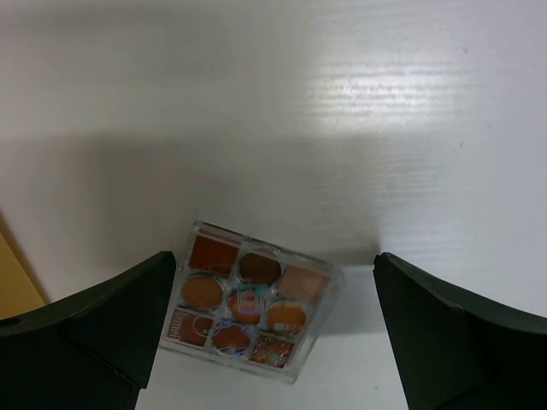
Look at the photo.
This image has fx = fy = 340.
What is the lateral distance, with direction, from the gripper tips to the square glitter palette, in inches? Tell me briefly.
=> Estimate: 0.4 inches left.
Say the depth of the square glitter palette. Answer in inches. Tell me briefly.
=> Looks like 6.1 inches.
